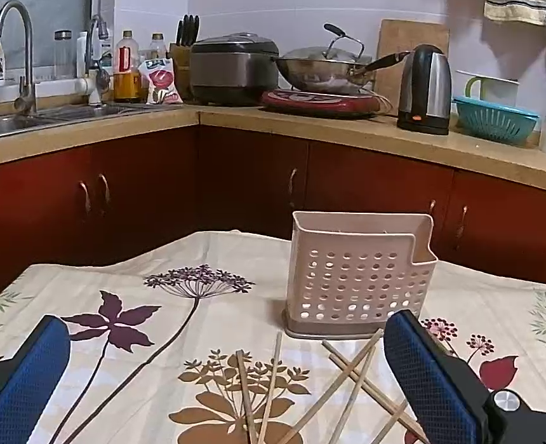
The camera sees point (338, 145) at a depth of 91.3 centimetres.
The distance from the camera to point (90, 410) is 32.7 centimetres.
The estimated depth of point (345, 4) from the camera is 130.8 centimetres.
When point (498, 410) and point (53, 128) are compared by camera distance, the farther is point (53, 128).
